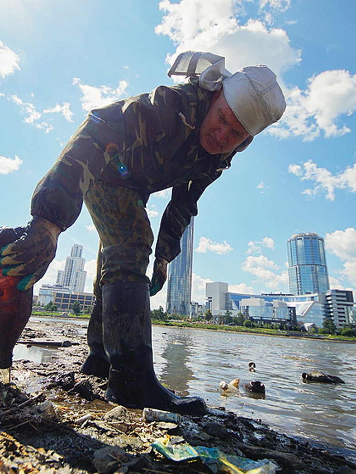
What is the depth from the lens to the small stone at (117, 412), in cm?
127.1
